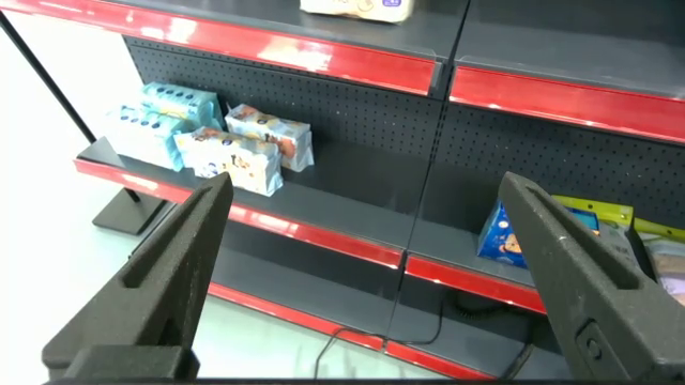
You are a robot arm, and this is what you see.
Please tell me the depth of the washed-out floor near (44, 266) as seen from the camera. about 1244 mm
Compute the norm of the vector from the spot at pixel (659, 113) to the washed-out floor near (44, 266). about 1682 mm
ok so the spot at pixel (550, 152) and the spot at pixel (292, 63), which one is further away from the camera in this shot the spot at pixel (550, 152)
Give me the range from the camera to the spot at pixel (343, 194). about 790 mm
